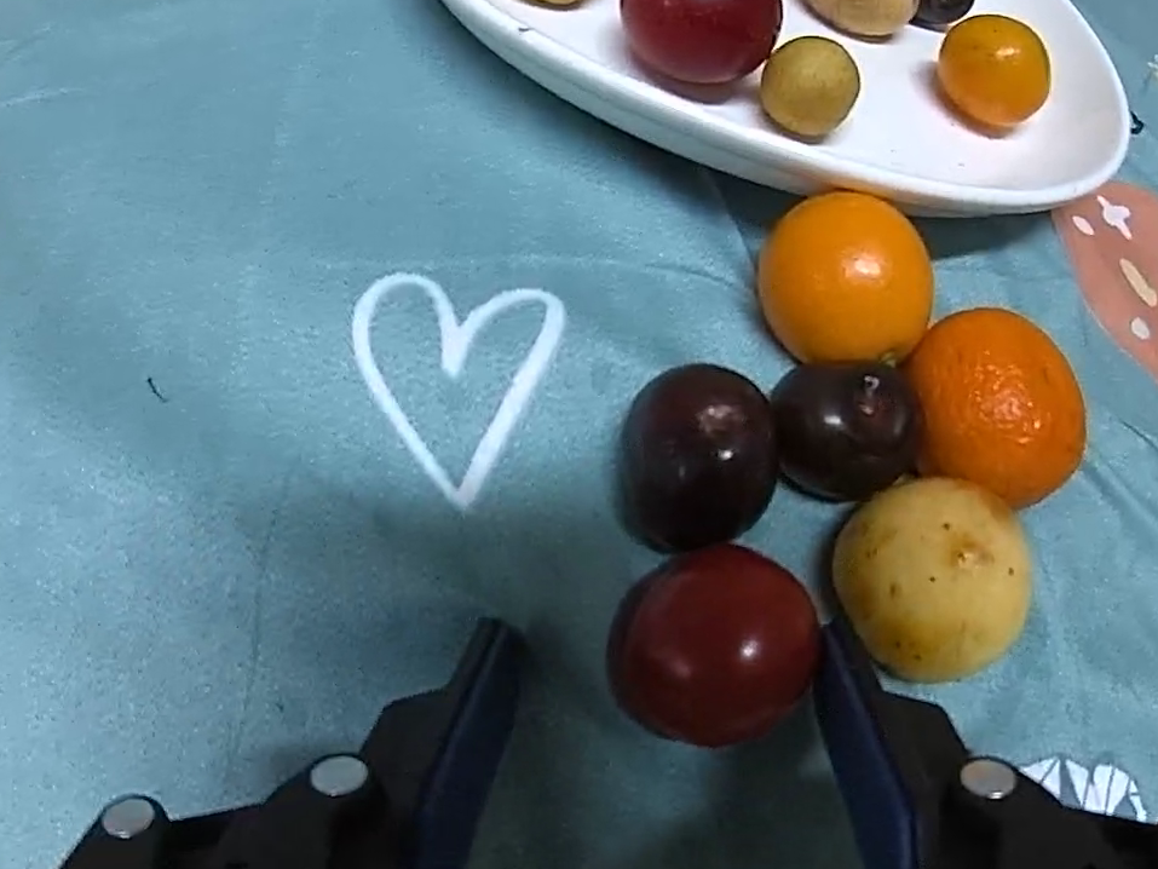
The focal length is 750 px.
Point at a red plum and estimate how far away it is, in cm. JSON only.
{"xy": [713, 642], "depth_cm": 10.9}
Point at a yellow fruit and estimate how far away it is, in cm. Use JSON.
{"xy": [929, 580], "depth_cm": 11.9}
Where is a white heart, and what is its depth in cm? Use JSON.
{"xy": [457, 379], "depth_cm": 14.0}
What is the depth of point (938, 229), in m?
0.190
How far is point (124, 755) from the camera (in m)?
0.096
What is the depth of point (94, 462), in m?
0.114
